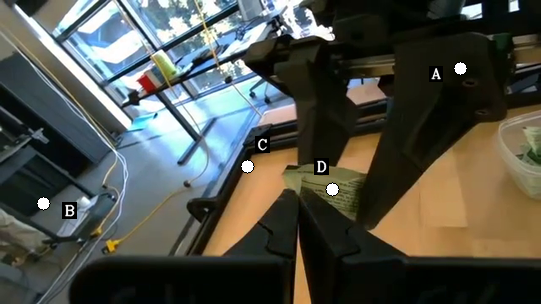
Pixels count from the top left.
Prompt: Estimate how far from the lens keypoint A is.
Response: 4.1 inches

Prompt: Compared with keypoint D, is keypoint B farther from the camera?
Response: yes

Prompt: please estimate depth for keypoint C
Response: 23.1 inches

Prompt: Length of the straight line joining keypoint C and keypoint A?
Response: 19.9 inches

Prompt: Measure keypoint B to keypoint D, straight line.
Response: 156.1 inches

